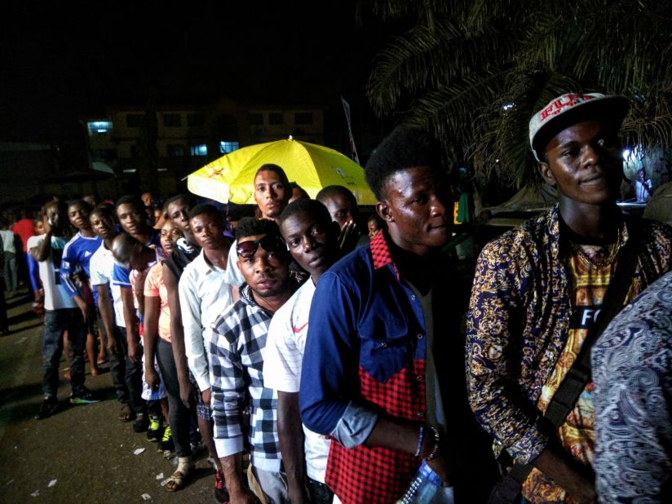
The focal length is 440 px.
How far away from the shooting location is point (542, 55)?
16.8ft

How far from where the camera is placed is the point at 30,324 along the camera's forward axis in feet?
31.7

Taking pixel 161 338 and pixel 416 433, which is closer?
pixel 416 433

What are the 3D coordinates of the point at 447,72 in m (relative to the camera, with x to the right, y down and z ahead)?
(1.77, -2.85, 7.01)

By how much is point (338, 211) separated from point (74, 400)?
4.46 m

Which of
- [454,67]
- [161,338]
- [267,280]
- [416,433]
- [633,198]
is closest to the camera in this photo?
[416,433]

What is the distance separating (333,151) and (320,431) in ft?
17.4

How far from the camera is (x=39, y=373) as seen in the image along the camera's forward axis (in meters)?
6.79

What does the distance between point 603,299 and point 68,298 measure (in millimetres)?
6078

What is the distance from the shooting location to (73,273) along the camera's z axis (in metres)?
5.82

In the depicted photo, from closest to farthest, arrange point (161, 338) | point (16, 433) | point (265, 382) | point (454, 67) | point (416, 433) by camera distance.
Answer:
point (416, 433) < point (265, 382) < point (161, 338) < point (16, 433) < point (454, 67)

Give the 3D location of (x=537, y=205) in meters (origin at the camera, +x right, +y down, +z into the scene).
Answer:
(4.52, -1.04, 9.91)

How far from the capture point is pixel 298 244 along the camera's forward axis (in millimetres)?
2453

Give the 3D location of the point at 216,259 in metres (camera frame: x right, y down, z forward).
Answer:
(-0.93, 0.06, 3.43)

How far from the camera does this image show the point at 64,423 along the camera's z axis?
5.23m

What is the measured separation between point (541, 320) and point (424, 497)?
2.45 feet

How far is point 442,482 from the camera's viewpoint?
152cm

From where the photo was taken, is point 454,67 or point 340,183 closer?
point 340,183

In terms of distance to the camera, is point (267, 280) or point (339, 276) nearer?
point (339, 276)

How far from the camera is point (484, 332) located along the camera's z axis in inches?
61.4

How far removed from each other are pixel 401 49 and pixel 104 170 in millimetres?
27390

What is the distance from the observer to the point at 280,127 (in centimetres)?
5016

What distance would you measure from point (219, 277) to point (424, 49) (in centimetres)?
558
